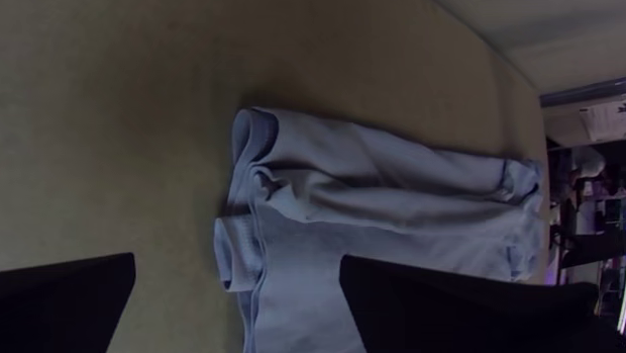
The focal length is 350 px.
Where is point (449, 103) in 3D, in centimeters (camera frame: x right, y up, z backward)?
(17.4, 8.8, -40.6)

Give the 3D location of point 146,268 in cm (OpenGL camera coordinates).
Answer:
(-8.5, -4.9, -16.4)

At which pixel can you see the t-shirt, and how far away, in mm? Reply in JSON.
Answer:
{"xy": [311, 290], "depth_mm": 221}

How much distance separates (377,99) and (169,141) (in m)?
0.190

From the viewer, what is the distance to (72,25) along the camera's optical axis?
5.58 inches

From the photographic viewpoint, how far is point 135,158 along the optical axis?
164mm

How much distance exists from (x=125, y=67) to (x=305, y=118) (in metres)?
0.113

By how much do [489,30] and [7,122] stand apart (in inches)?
25.20

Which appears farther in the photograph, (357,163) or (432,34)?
(432,34)

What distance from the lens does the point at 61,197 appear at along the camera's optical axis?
13.7cm

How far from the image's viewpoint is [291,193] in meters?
0.200

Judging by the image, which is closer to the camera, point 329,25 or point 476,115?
point 329,25

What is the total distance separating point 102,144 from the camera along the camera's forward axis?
6.02 inches

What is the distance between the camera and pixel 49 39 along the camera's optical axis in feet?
0.438

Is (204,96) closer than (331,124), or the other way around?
(204,96)

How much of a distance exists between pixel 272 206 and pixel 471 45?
0.471 meters

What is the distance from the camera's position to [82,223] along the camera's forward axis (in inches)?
5.66

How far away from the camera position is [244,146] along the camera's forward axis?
19.6 centimetres
